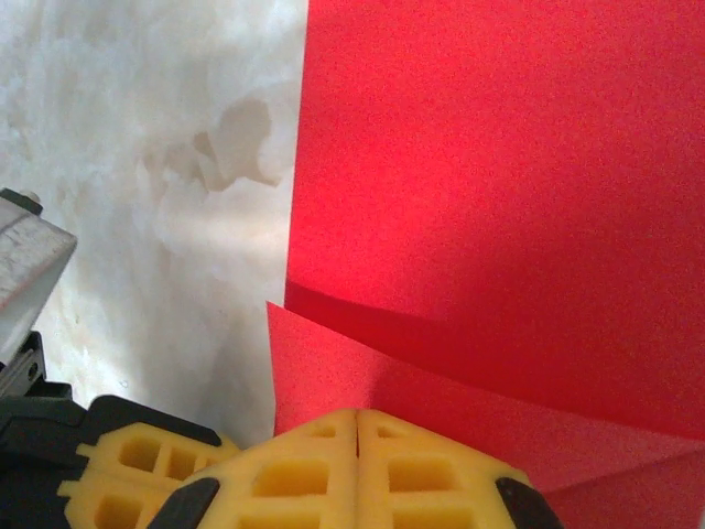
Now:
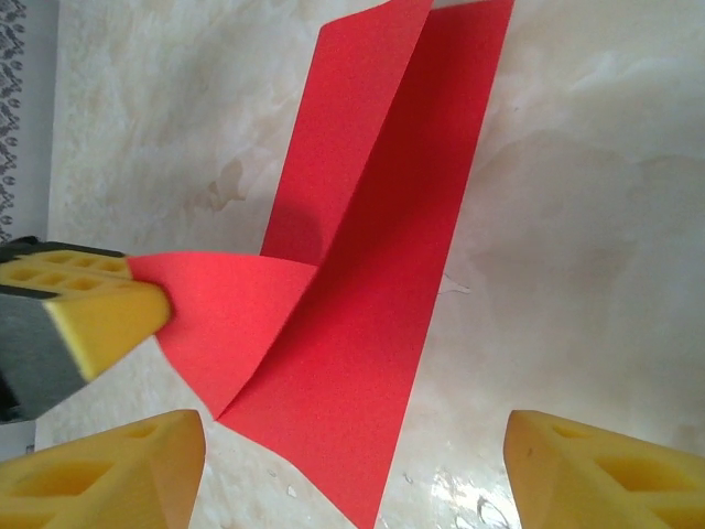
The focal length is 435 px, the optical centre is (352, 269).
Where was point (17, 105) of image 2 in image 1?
out of view
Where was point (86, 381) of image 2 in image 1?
moved
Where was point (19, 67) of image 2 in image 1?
out of view
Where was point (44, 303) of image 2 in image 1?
out of view
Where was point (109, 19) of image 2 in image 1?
out of view
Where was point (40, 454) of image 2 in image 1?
on the gripper
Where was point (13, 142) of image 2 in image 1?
out of view
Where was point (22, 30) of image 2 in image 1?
out of view
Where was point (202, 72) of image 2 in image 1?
out of view
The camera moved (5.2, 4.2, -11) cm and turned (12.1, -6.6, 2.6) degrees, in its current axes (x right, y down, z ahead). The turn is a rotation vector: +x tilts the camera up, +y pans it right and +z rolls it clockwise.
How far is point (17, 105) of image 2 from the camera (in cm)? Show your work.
Match in image 1: out of view, so can't triangulate
Estimated depth ≈ 65.4 cm
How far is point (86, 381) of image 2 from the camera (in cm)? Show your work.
Match in image 1: it moved, so can't triangulate
Estimated depth ≈ 15.9 cm
